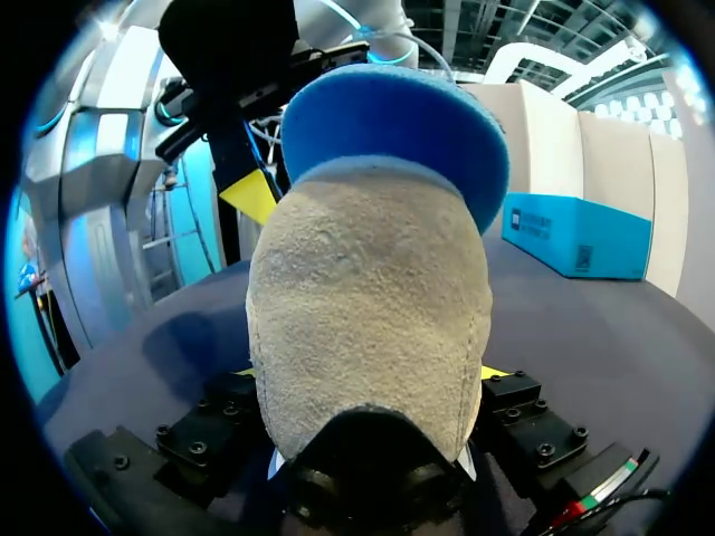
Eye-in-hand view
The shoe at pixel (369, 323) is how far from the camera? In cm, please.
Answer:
It's about 5.1 centimeters away.
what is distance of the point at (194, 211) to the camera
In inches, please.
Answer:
Its depth is about 51.0 inches.
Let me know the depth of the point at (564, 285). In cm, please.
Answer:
28.3 centimeters, roughly.
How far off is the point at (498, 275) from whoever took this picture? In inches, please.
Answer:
Estimated at 13.2 inches.
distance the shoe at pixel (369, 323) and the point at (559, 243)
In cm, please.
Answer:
Around 44.8 centimeters.
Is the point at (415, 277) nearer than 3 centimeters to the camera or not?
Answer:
nope
